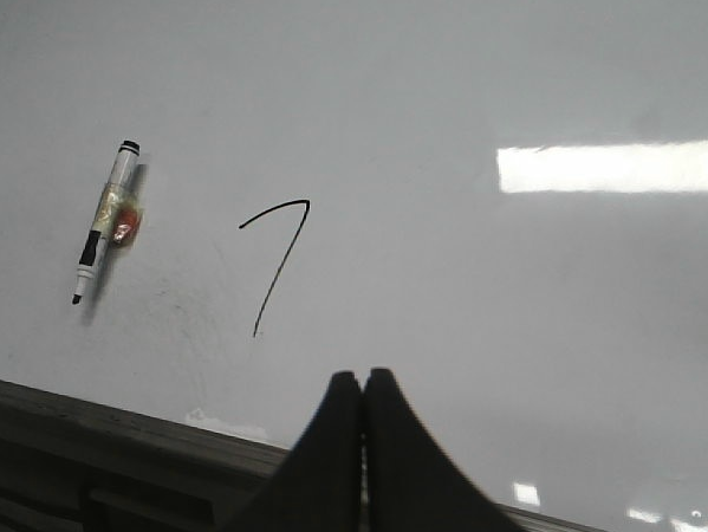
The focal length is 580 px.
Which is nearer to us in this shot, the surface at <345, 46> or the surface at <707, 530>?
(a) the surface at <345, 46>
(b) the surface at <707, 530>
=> (b) the surface at <707, 530>
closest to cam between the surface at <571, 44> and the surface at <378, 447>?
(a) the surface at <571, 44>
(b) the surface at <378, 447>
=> (b) the surface at <378, 447>
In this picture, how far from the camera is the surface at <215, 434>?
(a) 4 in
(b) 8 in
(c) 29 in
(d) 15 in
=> (d) 15 in
